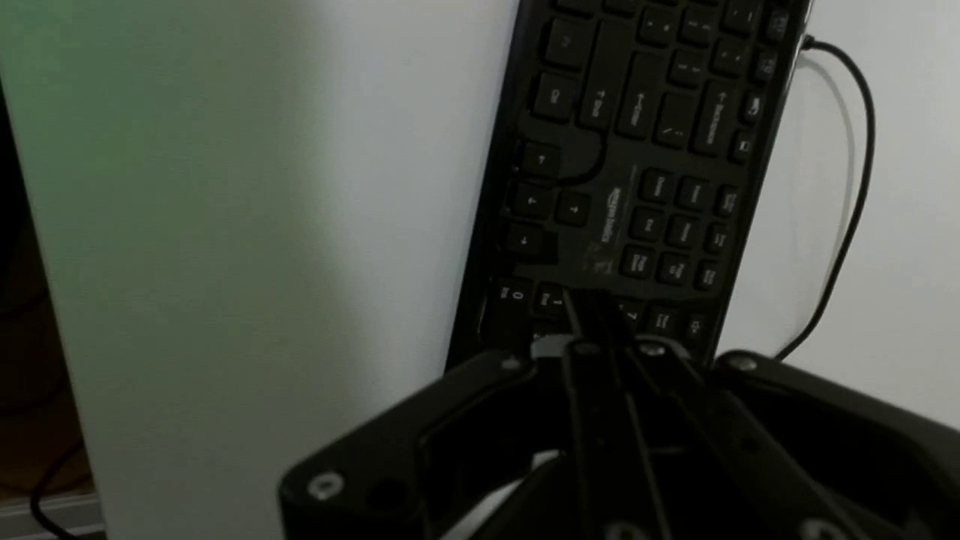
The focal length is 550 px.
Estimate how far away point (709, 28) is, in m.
0.255
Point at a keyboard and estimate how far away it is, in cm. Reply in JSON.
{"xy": [648, 81], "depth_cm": 25.6}
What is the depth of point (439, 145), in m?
0.262
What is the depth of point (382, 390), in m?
0.281
